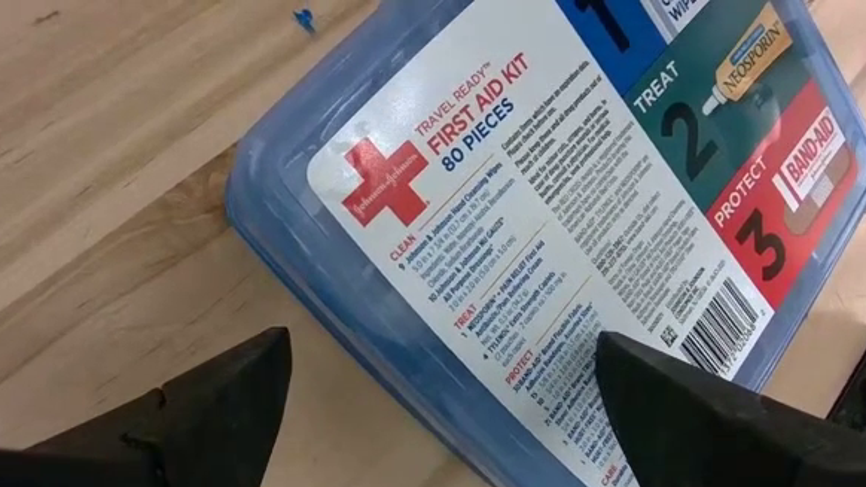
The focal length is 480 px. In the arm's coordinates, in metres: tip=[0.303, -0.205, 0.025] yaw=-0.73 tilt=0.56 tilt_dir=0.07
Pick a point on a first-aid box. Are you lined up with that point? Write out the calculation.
First-aid box: at (552, 255)
Spot straight below the gripper: (451, 356)
Offset right in the image ≈ 0.017 m
Offset up in the image ≈ 0.022 m
Image right, in the arm's axes = (cos(yaw), sin(yaw)) = (cos(-0.73), sin(-0.73)) = (0.745, -0.667)
Image up, in the arm's axes = (-sin(yaw), cos(yaw)) = (0.667, 0.745)
Move = offset right × image right + offset up × image up = 0.017 × (0.745, -0.667) + 0.022 × (0.667, 0.745) = (0.027, 0.005) m
Goal = tip + move = (0.303, -0.205) + (0.027, 0.005) = (0.330, -0.200) m
Length of the move = √(0.027² + 0.005²) = 0.027 m
Lined up (within 0.02 m)? 0.027 ≥ 0.02, so no
